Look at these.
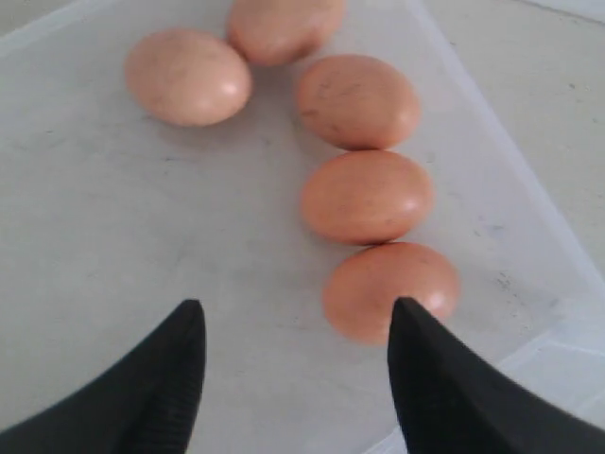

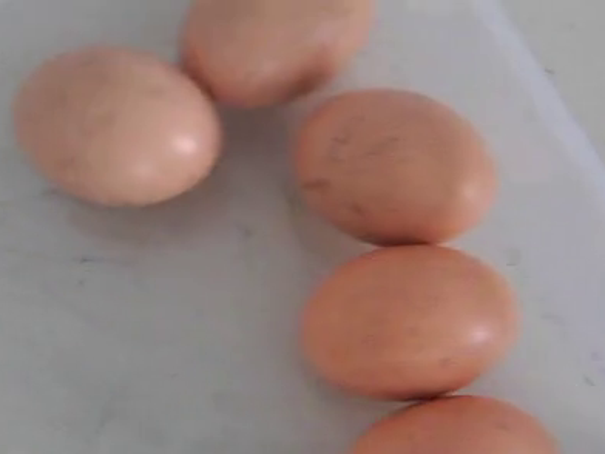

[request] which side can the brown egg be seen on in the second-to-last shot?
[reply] left
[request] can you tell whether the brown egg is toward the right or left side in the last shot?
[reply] left
